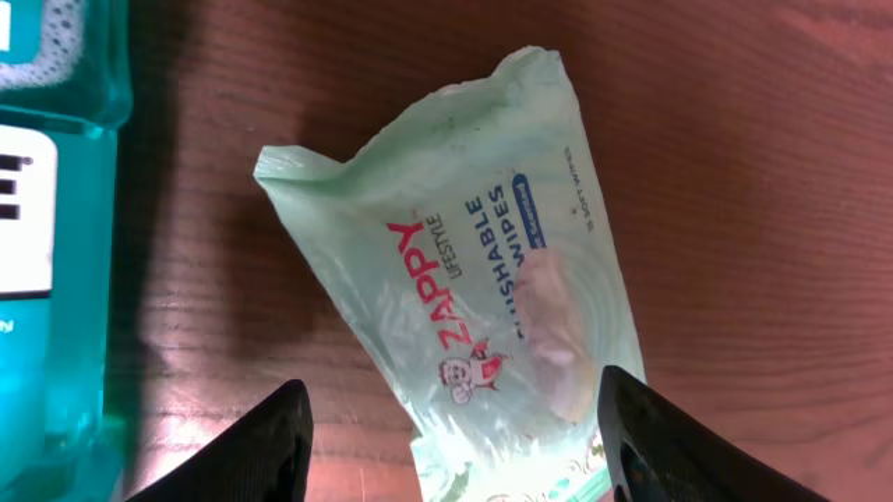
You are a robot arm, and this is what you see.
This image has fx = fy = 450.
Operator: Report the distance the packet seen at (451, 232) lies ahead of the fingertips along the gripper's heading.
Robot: ~0.020 meters
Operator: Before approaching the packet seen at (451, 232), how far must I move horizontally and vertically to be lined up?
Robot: 0.002 meters right / 0.033 meters up
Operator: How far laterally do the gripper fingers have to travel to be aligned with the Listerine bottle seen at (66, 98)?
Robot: 0.055 meters left
